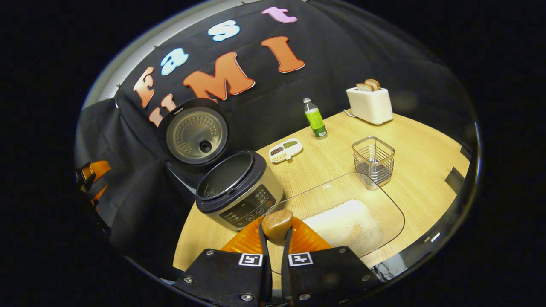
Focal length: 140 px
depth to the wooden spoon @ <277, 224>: 10.3 cm.
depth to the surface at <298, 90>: 68.0 cm.
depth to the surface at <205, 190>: 34.5 cm.
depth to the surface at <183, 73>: 54.7 cm.
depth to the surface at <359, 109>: 49.8 cm.
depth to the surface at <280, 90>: 67.7 cm.
